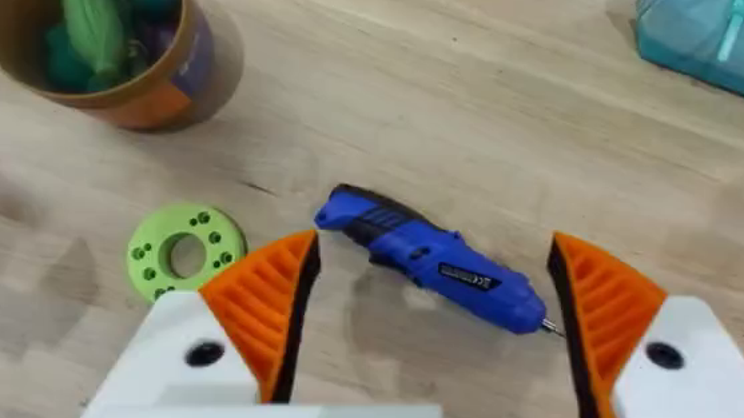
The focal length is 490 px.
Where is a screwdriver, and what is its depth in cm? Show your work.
Position in the image: (437, 257)
Edge pixels: (325, 201), (546, 315)
Span in the image = sqrt((546 - 325)**2 + (315 - 201)**2) = 249 px
Actual span ~ 19.9 cm
Depth = focal length * actual span / span in the image = 490 * 19.9 / 249 = 39.2 cm
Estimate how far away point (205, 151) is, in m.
0.43
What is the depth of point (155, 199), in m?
0.42
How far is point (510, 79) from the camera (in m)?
0.46
